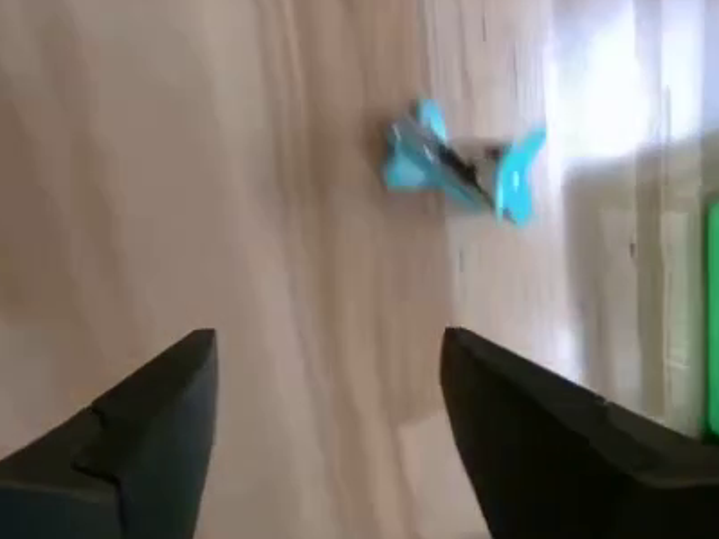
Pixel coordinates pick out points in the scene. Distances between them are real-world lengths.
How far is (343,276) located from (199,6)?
9.5 cm

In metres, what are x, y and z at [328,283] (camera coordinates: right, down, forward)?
(-0.011, 0.005, 0.195)

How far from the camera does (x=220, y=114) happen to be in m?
0.164

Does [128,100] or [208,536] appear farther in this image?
[208,536]

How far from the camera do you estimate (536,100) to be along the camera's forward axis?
0.746 ft

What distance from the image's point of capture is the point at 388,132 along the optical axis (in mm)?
196

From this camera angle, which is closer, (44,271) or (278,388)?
(44,271)

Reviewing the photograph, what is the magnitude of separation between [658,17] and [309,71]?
16.3 cm

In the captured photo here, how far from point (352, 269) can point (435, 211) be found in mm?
38

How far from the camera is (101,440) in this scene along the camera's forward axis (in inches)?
2.47

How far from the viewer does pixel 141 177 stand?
156 mm

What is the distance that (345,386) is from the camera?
0.681 ft

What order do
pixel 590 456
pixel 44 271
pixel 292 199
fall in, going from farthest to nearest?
1. pixel 292 199
2. pixel 44 271
3. pixel 590 456

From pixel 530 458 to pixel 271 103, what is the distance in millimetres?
127

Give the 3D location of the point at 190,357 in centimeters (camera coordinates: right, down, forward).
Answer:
(-2.6, 1.4, 8.9)

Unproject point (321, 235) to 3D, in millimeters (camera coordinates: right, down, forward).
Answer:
(-13, -11, 190)

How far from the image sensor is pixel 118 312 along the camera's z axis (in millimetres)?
160

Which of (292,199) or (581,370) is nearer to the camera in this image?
(292,199)

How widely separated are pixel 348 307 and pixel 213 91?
3.30 inches

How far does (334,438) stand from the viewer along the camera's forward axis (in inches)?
8.24

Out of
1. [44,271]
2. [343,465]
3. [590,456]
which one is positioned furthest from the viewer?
[343,465]

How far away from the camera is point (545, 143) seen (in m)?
0.234

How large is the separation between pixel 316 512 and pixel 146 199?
12.8cm
